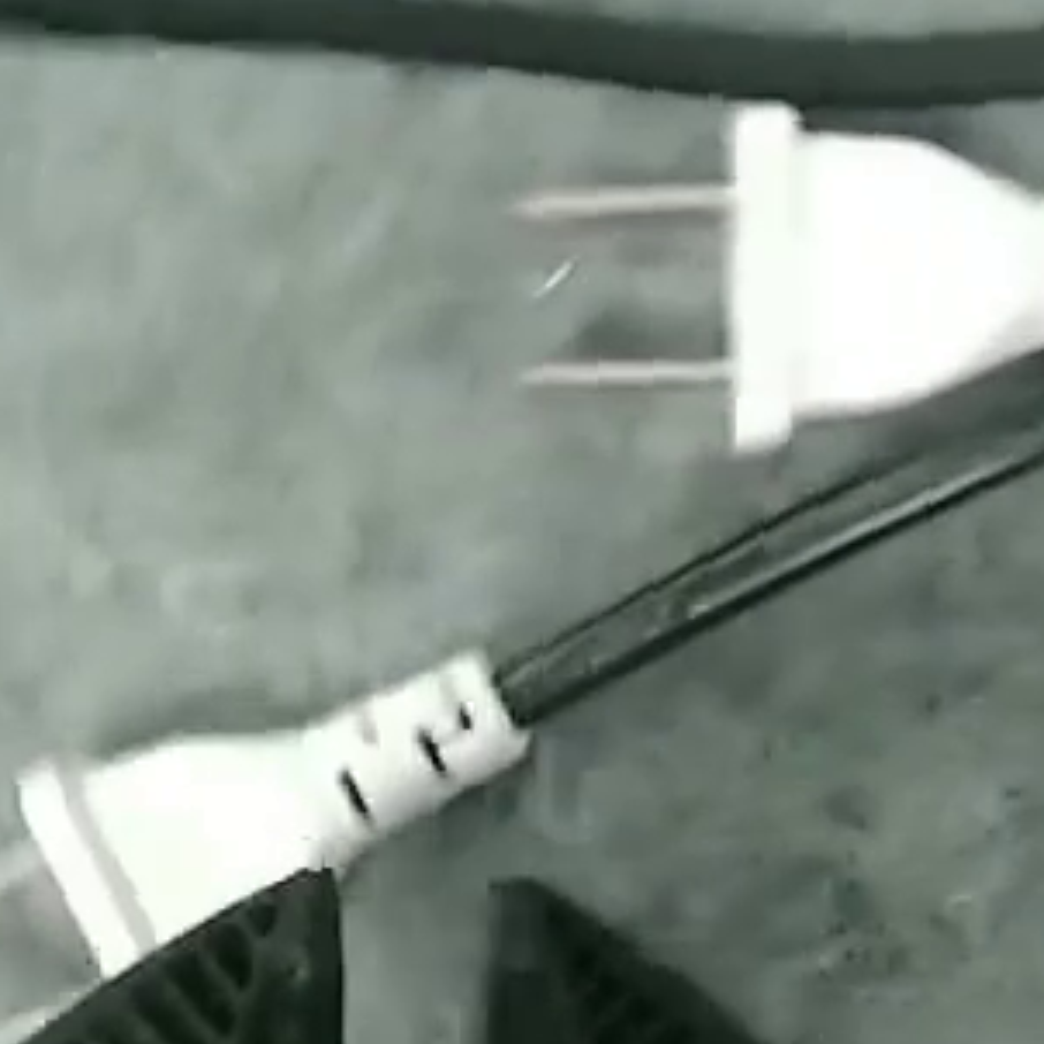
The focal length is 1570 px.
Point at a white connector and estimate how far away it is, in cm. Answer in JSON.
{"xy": [897, 274], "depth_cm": 11.7}
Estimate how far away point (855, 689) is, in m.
0.131
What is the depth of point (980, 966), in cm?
13.0
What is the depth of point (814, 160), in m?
0.118
